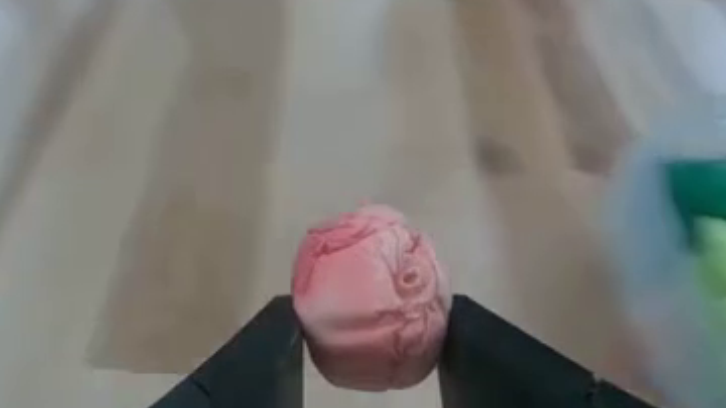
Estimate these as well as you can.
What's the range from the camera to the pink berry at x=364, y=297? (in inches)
3.7 in

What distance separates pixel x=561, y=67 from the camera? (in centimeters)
35.2 cm

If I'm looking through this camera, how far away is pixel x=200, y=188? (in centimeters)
25.0 cm

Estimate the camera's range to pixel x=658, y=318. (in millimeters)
183 mm

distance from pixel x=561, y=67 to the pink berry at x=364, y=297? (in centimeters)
29.1 cm

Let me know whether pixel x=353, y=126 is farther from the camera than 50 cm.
no

